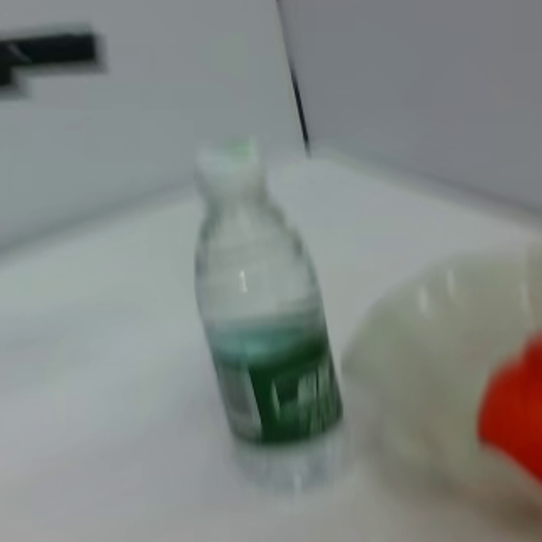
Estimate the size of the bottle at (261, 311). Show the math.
Real size: about 17.4 cm
Edges: (220, 149), (306, 485)
Size in pixels = sqrt((306 - 220)^2 + (485 - 149)^2) = 347 px
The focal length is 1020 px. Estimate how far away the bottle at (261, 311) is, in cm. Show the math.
Depth = focal length * real size / size in pixels = 1020 * 17.4 / 347 = 51.1 cm
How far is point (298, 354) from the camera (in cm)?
48.2
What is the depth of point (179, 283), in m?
0.780
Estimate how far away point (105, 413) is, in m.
0.625
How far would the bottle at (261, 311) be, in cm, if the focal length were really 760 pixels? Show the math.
Depth = focal length * real size / size in pixels = 760 * 17.4 / 347 = 38.1 cm
